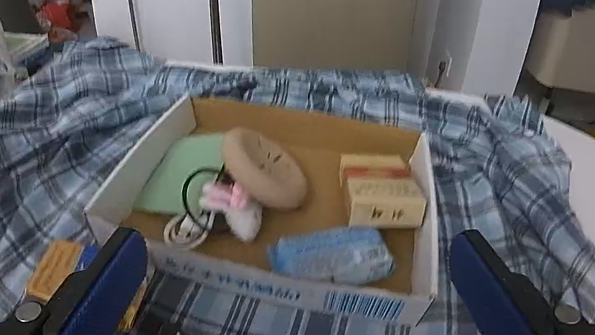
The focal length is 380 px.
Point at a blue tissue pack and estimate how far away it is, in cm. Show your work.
Pixel: (335, 254)
Endpoints: (268, 255), (392, 255)
Apparent span = 392 − 268 = 124 px
Actual span ≈ 8.4 cm
Depth = focal length × actual span ÷ apparent span = 380 × 8.4 ÷ 124 = 25.7 cm
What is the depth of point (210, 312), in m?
0.229
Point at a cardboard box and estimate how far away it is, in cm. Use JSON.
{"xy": [232, 266], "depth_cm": 21.6}
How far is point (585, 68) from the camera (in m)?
1.216
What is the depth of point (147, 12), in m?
1.715
